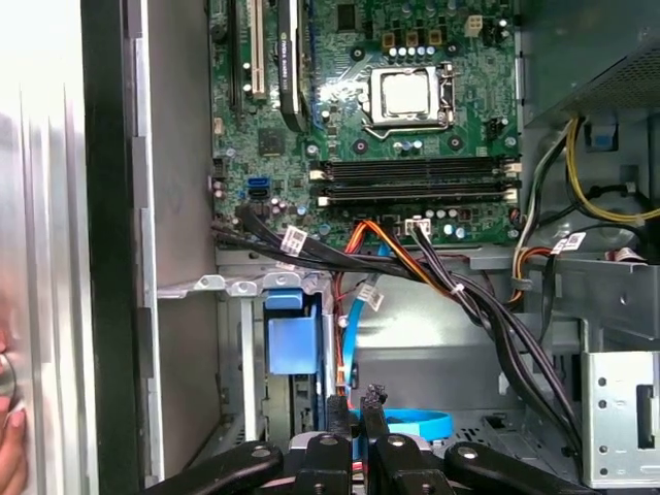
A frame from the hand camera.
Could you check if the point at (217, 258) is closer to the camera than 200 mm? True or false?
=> False.
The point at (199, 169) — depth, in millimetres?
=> 305 mm.
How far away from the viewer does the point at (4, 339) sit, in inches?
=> 14.3 in.
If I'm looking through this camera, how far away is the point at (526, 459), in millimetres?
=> 279 mm.
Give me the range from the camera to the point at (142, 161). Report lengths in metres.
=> 0.180 m.
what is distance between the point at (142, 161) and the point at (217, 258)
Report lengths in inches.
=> 6.5 in.
